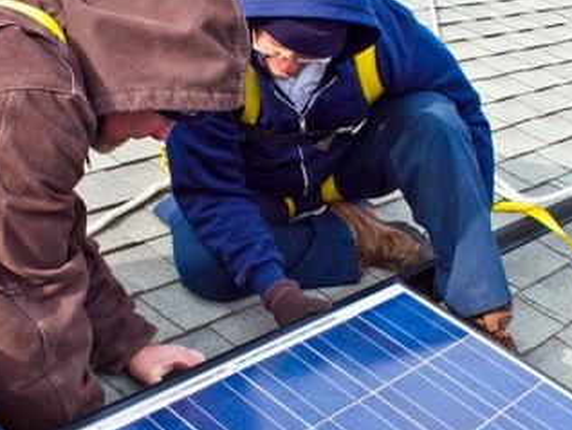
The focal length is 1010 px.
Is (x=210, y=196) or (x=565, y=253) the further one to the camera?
(x=565, y=253)

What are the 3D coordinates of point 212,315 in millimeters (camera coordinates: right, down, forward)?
(-221, 299, 2993)

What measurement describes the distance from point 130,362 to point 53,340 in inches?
23.7

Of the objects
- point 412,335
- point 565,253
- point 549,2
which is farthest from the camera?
point 549,2

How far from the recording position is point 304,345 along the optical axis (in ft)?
7.84

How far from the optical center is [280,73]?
289cm

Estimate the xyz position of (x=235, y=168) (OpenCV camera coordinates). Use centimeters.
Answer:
(-15, -14, 299)

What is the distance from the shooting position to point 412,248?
11.4 ft

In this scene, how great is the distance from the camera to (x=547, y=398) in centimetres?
243

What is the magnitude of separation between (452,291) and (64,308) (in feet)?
5.02

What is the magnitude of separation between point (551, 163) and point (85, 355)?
3068 mm

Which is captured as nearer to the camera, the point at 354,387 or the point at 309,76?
the point at 354,387

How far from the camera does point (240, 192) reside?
9.90 feet

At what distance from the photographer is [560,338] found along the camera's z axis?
3.32 metres

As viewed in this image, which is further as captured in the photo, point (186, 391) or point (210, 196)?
point (210, 196)

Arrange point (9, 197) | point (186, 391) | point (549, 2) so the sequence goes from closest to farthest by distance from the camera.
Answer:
point (9, 197) → point (186, 391) → point (549, 2)

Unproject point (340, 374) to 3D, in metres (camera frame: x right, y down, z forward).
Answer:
(0.13, 0.37, 2.32)

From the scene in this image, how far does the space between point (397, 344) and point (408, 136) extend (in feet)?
2.91

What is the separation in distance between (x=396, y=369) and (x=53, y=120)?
1.05m

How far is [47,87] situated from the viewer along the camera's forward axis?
1.78 meters

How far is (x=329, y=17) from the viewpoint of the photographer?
106 inches

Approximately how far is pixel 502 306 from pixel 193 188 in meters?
1.02

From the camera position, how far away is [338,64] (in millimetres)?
3054
